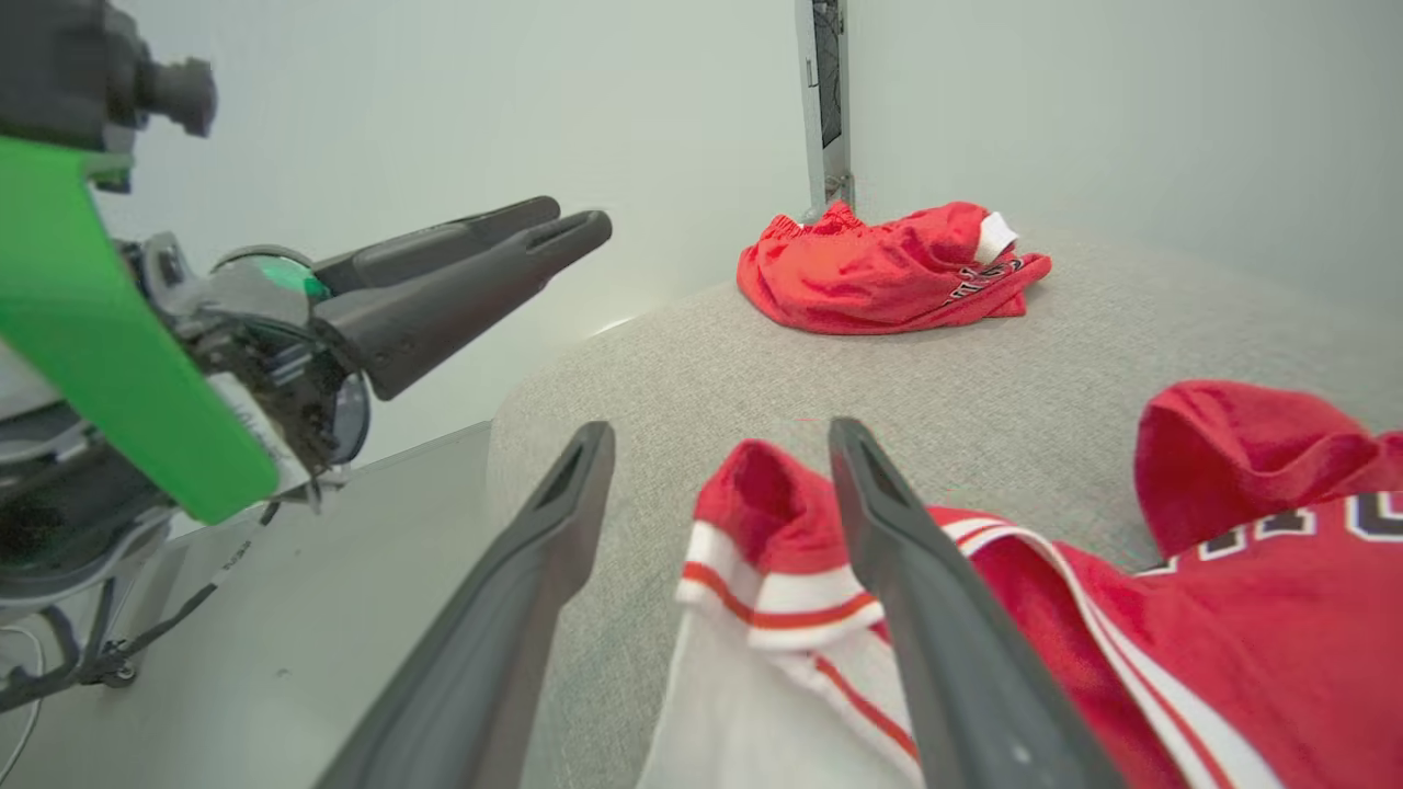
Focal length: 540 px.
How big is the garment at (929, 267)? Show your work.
Physical span ≈ 21.4 cm
Endpoints: (738, 267), (1050, 267)
Apparent span = 1050 − 738 = 312 px
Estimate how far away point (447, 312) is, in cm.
15.2
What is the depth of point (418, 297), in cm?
14.7
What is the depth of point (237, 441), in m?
0.120
